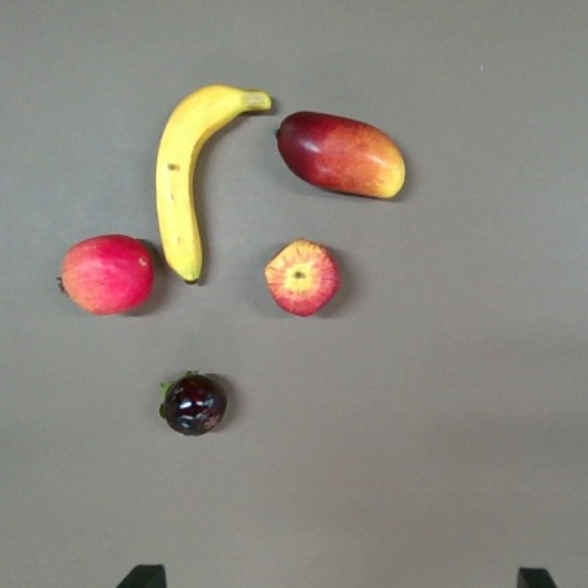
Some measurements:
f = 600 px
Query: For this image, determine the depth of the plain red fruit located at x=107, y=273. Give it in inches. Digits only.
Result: 21.0
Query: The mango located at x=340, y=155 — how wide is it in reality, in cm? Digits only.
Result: 6.5
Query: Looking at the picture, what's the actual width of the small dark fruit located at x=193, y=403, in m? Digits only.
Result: 0.059
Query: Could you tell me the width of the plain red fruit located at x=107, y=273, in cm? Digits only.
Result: 7.9
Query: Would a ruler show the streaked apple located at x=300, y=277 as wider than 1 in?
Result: Yes
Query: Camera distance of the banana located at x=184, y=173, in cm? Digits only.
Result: 54.6
